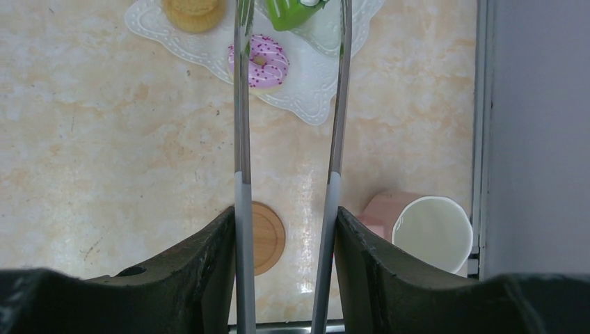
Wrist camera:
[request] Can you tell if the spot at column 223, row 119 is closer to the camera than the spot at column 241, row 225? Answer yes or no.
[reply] no
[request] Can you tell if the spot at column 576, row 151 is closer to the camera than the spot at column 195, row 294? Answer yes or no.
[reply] no
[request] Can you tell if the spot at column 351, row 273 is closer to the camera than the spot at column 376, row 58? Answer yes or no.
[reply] yes
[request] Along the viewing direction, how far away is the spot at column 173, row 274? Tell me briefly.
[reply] The depth is 6.7cm.
